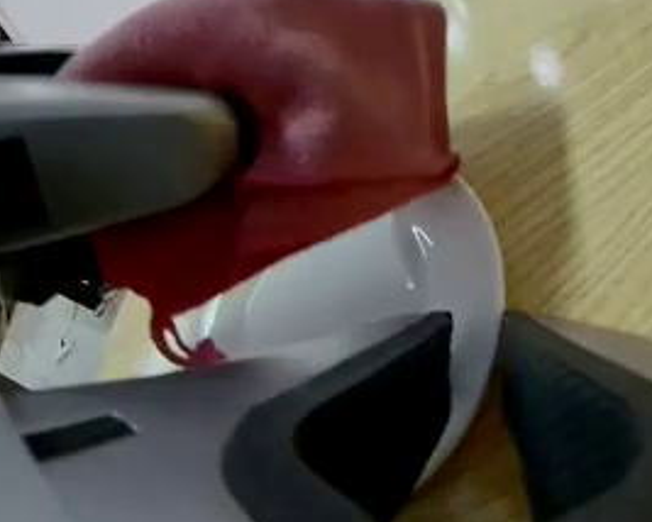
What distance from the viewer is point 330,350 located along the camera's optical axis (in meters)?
0.095

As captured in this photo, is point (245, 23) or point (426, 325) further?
point (426, 325)

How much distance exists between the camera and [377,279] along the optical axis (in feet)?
0.510

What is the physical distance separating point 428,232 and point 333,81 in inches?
2.86

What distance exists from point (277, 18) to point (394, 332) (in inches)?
3.51

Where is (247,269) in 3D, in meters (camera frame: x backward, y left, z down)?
(-0.108, 0.021, 0.003)

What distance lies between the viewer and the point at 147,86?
0.282ft

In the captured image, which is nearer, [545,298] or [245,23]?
[245,23]

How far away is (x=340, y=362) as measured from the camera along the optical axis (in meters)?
0.089

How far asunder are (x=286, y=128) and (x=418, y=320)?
64mm

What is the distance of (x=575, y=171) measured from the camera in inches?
4.51

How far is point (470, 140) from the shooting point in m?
0.160

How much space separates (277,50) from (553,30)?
17.4cm

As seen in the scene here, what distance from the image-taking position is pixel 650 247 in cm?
8.6

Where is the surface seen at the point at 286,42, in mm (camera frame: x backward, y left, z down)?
(-86, 13, -53)

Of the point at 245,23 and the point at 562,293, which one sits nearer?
the point at 245,23

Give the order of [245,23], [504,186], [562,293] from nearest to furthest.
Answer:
[245,23] < [562,293] < [504,186]

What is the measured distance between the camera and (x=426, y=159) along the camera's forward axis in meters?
0.118

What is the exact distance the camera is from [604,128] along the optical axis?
111 mm

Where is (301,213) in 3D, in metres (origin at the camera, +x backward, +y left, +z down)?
(-0.101, 0.007, -0.012)

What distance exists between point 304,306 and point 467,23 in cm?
22.0

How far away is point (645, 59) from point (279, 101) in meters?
0.161

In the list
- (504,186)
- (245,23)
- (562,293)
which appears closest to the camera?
(245,23)
